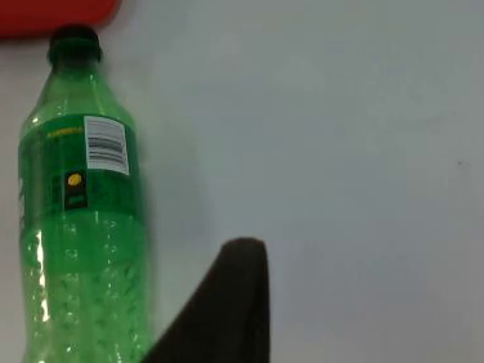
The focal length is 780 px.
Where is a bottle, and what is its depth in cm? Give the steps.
Location: (79, 182)
Endpoints: (19, 196), (140, 193)
Size in the image = √((140 − 19)² + (196 − 193)²) = 121 px
Real size ≈ 5.8 cm
Depth = focal length × real size ÷ size in the image = 780 × 5.8 ÷ 121 = 37.4 cm
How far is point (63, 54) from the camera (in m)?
0.453
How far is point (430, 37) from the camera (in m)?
0.516
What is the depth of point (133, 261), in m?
0.381
